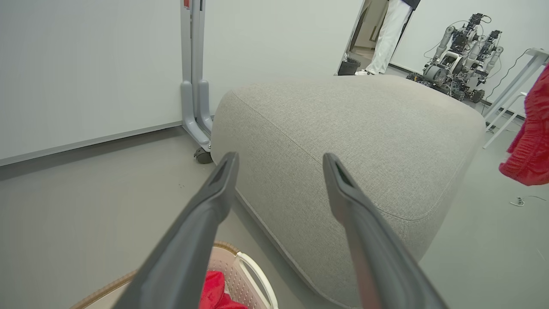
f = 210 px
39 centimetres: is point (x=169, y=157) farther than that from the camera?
yep

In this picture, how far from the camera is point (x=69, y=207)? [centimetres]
The camera is 52.4 centimetres from point (x=69, y=207).

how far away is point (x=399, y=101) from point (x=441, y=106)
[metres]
Just about 0.244 metres.

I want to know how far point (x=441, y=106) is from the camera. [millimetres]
Roughly 738 millimetres from the viewpoint.

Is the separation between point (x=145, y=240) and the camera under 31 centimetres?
nope

